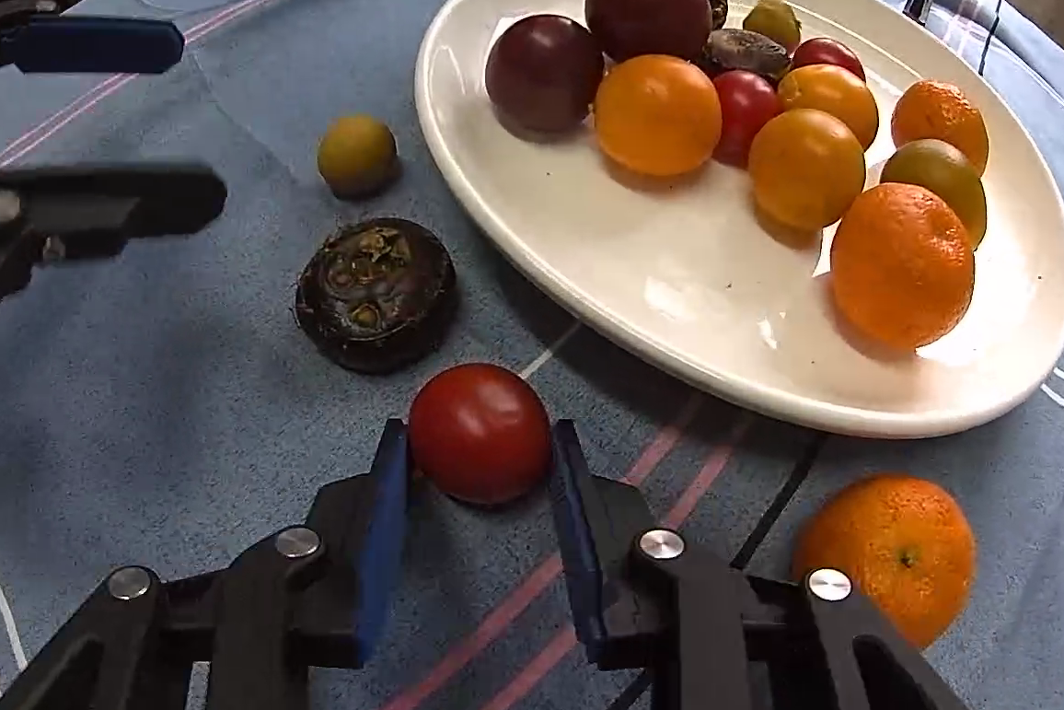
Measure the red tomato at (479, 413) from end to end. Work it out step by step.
True size ~ 3.0 cm
Endpoints: (479, 364), (479, 504)
Size in pixels = 504 - 364 = 140 px
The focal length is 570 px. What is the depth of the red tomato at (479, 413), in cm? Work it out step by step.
Depth = focal length * true size / size in pixels = 570 * 3.0 / 140 = 12.2 cm
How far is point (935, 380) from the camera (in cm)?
11.7
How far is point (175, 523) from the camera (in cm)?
11.8
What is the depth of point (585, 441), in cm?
13.1
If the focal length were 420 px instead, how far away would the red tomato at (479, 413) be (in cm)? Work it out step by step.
Depth = focal length * true size / size in pixels = 420 * 3.0 / 140 = 9.0 cm
